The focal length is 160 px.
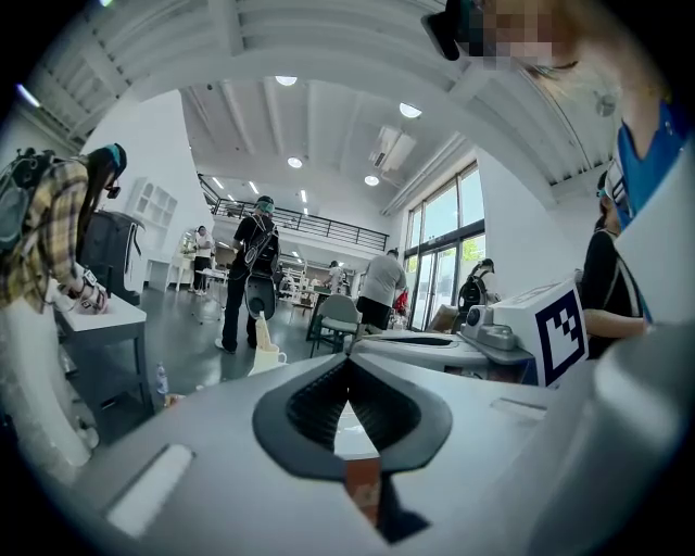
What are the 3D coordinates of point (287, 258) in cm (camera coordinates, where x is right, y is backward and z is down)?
(-297.5, -806.7, -72.4)

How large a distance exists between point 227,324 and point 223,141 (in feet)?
26.80

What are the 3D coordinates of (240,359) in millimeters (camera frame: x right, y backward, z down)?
(-1000, -1296, 830)

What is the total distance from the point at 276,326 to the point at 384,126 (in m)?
5.55

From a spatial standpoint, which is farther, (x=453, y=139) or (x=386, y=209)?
(x=386, y=209)

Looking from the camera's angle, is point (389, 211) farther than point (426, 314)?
Yes

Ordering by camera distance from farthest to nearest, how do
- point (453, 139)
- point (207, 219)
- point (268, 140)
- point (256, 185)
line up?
point (256, 185), point (268, 140), point (207, 219), point (453, 139)

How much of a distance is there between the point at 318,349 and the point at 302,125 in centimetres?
705.3

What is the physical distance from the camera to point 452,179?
3865 mm

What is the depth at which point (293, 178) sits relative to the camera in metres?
6.65

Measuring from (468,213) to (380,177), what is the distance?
4036 mm

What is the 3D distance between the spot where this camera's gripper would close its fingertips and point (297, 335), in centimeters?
266.6

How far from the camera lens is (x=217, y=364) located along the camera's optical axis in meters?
1.09

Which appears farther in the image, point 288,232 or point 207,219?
point 288,232

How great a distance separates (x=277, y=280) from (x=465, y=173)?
19.484 ft

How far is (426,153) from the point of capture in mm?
4317

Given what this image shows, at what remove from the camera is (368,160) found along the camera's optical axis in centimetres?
564.4

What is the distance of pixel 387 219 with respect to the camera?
7289 mm

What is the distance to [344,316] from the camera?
1720 millimetres

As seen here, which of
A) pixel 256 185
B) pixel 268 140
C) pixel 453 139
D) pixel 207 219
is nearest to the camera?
pixel 453 139

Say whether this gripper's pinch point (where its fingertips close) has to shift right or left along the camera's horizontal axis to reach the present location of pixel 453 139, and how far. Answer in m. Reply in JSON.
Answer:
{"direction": "right", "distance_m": 2.645}

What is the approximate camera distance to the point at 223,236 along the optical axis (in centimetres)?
590.0

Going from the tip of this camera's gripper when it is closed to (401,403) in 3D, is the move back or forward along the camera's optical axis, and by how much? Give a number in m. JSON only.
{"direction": "back", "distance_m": 0.035}

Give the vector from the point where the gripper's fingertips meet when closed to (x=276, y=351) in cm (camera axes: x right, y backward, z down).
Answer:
(-26.4, -43.6, 23.7)

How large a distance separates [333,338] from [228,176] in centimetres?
832.1

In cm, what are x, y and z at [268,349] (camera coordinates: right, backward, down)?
(-28.5, -54.3, 28.3)

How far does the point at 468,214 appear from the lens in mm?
3255
